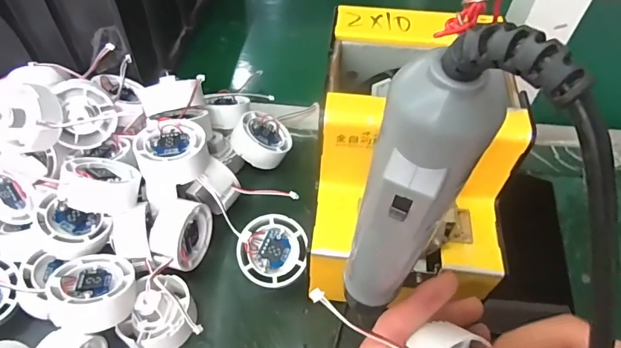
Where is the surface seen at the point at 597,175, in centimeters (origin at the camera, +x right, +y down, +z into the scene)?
(6.0, 0.0, 9.2)

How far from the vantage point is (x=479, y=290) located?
10.94 inches

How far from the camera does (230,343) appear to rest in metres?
0.307

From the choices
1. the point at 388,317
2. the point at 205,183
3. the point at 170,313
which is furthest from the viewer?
the point at 205,183

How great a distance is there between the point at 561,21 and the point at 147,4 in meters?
0.380

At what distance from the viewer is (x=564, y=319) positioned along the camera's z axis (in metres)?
0.213

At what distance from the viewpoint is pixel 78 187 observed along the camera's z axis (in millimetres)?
298

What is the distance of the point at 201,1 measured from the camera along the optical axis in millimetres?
599

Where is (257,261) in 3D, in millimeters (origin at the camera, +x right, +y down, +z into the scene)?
(-41, 67, 325)

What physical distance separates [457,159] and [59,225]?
0.980 feet

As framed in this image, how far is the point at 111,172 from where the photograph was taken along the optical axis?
1.066 ft

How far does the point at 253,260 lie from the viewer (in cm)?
32.5

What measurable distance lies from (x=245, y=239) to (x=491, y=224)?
17.5 cm

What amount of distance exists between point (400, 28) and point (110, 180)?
236 millimetres

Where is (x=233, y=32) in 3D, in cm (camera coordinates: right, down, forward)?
(-10.5, -19.3, 58.6)

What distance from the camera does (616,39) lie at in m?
0.986

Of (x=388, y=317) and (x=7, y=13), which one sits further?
(x=7, y=13)

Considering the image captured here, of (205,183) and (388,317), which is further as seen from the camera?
(205,183)

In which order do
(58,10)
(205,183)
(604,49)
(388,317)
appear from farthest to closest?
(604,49)
(58,10)
(205,183)
(388,317)

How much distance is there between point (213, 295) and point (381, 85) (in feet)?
0.677

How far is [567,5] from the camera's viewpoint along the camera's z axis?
327 millimetres

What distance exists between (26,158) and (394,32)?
295 millimetres

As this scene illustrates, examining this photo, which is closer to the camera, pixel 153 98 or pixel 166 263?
pixel 166 263
